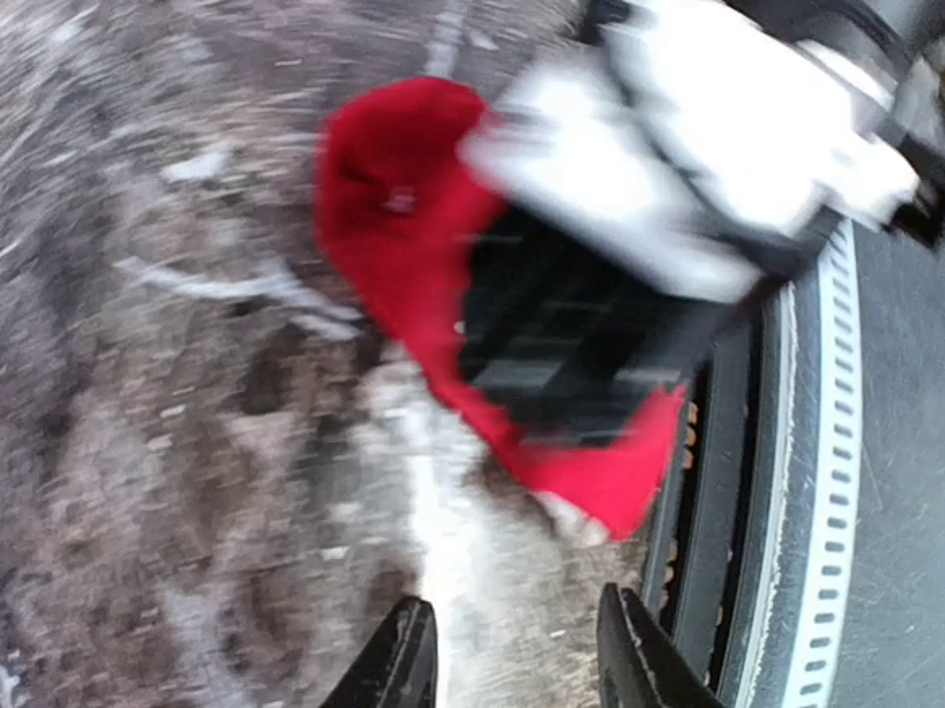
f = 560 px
The side of the gripper that the red fabric at (397, 204) is on is the left.
Along the tool axis, the red fabric at (397, 204) sits beyond the tool tip by 9.0cm.
